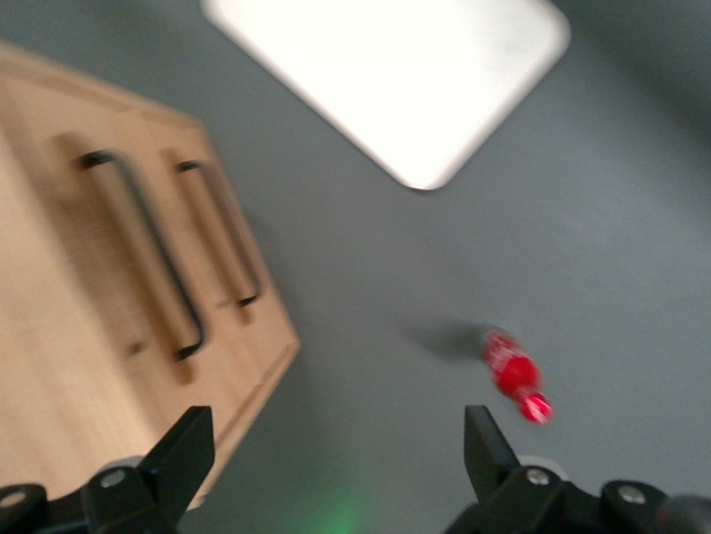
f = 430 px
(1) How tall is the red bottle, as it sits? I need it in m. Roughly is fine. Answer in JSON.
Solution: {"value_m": 0.18}
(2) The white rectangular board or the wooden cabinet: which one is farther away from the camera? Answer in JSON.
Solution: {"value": "white rectangular board"}
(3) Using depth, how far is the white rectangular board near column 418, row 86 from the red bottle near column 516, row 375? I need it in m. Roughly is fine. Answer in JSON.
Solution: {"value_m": 0.38}
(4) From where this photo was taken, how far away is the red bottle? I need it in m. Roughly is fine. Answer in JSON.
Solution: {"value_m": 0.49}
